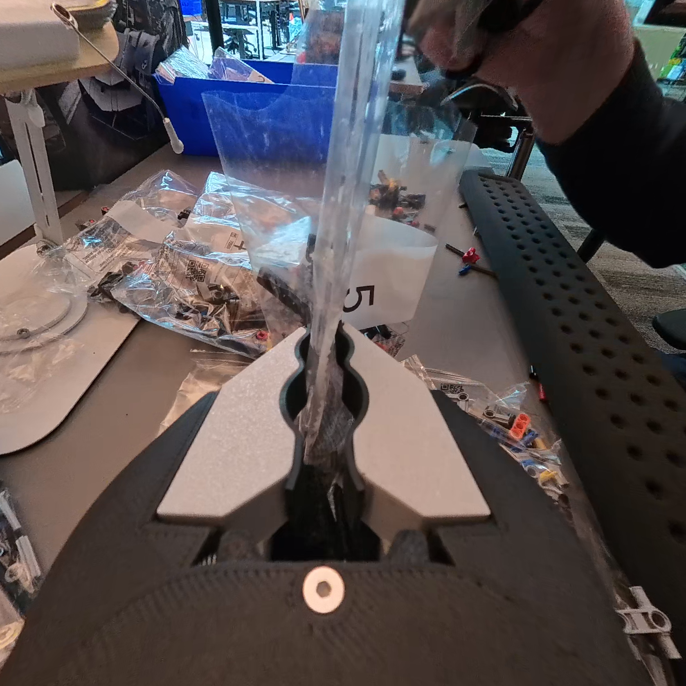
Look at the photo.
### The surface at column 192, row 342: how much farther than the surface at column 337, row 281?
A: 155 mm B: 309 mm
A

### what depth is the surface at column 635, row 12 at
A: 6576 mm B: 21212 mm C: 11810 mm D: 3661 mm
D

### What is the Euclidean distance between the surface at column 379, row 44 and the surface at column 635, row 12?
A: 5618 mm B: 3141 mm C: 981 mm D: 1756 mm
A

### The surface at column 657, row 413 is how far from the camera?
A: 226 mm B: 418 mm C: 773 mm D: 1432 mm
A

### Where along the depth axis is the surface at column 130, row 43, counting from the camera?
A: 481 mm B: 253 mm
A

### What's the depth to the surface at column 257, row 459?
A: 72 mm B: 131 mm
A

